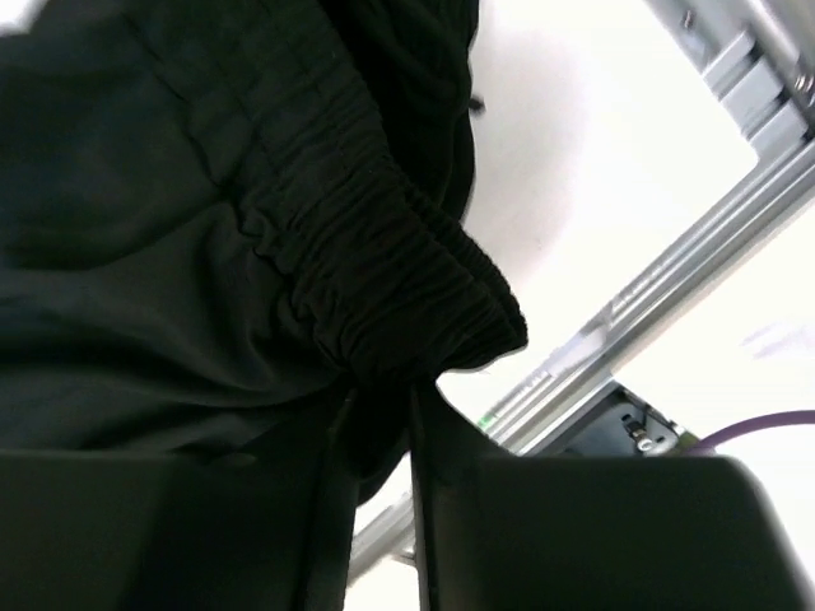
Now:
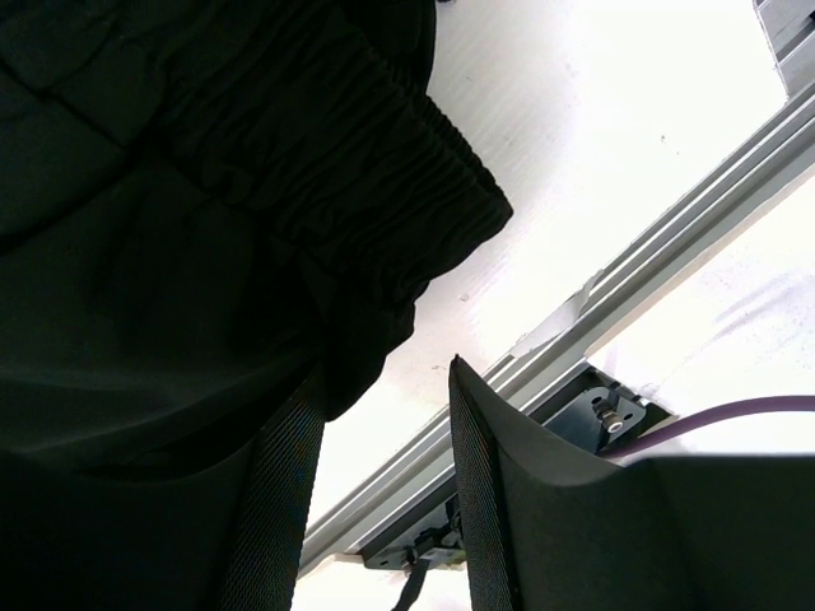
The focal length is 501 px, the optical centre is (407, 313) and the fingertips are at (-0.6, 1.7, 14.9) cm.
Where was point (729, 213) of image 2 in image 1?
[739, 247]
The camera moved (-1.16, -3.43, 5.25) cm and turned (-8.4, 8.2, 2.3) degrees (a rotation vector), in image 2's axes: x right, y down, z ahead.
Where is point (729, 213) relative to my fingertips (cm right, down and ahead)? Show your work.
Match in image 1: (739, 247)
Lens distortion: small
With the camera's turn undone = (739, 247) rotated by (8.4, -8.2, -2.3) degrees = (648, 167)
Shift in x = 648 − 729 = -81 px
Pixels from centre = 648 − 407 = 241 px
Depth = (focal length × move right − pixels from centre × move ahead) / shift = (501 × (-1.16) − 241 × 5.25) / (-81) = (-581.16 − 1265.25) / (-81) = -1846.41 / (-81) = 22.8 cm
Right of the camera ≈ 14.8 cm
Down from the camera ≈ -4.6 cm
From the fingertips = (right, down, depth) − fingertips = (14.8, -4.6, 22.8) − (-0.6, 1.7, 14.9) = (15.4, -6.3, 7.9) cm
Would closing now pinch that exact spot? no
